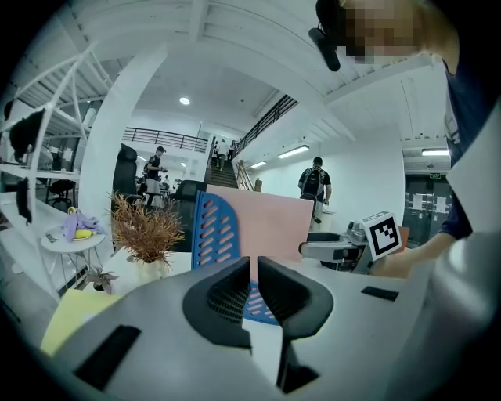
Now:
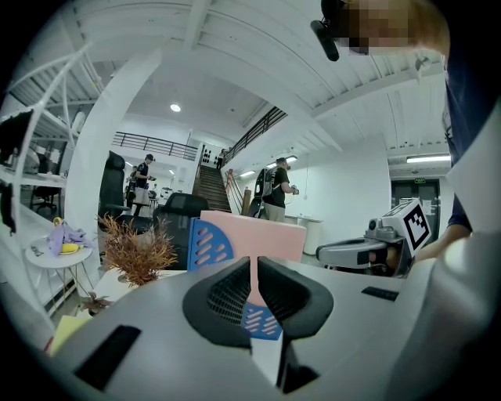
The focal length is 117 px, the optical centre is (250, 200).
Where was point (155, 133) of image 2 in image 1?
[165, 127]
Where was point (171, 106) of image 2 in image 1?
[180, 100]
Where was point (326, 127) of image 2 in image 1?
[339, 115]
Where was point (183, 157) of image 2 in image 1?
[194, 150]
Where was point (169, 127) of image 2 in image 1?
[179, 120]
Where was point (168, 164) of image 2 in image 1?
[180, 157]
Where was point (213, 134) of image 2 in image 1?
[224, 126]
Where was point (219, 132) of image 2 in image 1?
[230, 124]
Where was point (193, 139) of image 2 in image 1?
[204, 131]
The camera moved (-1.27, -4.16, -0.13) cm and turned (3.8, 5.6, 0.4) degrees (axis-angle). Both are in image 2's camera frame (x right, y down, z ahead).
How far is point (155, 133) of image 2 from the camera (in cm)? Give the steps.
In image 1: (165, 127)
Lens distortion: too large to triangulate
Estimated depth ≈ 421.9 cm
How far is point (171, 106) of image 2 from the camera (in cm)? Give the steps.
In image 1: (180, 100)
Lens distortion: too large to triangulate
Estimated depth ≈ 360.6 cm
